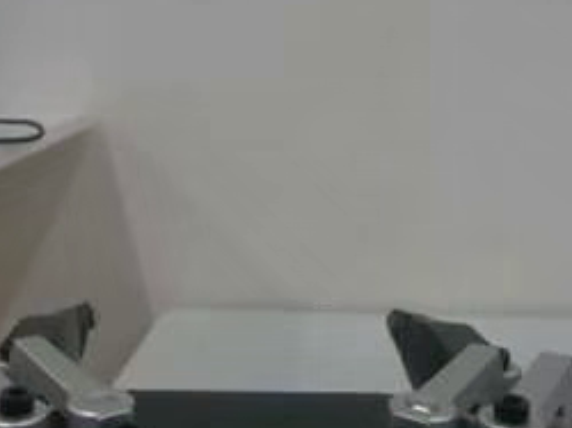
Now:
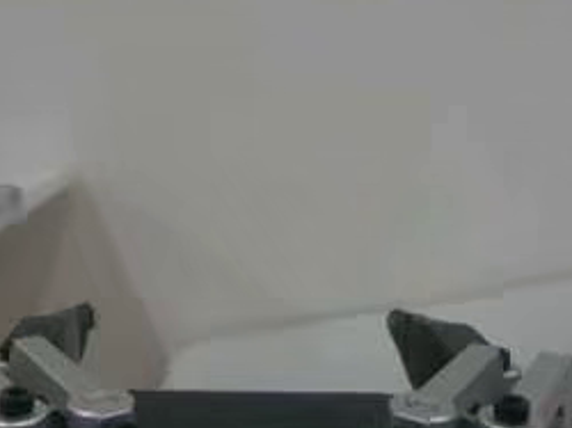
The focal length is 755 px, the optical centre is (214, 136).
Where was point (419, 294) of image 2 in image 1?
[406, 301]
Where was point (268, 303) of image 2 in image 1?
[258, 281]
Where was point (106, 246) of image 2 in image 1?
[112, 195]
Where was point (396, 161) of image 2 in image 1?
[411, 169]
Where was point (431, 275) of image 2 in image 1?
[421, 286]
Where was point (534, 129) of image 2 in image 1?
[551, 165]
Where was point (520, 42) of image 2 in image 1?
[556, 78]
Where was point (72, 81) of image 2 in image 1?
[109, 28]
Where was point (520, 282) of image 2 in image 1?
[505, 310]
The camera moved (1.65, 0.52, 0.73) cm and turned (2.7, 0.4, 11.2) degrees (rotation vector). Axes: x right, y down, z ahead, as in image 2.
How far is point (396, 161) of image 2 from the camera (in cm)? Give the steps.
In image 1: (411, 169)
Lens distortion: small
Without the rotation = (411, 169) rotated by (-2.7, -0.4, -11.2) degrees = (412, 166)
Shift in x = 412 - 396 = 16 px
Pixels from centre = 412 - 214 = 198 px
Depth = (focal length * move right - pixels from centre * move ahead) / shift = (755 * 1.65 - 198 * 0.73) / 16 = (1245.75 - 144.54) / 16 = 1101.21 / 16 = 68.8 cm
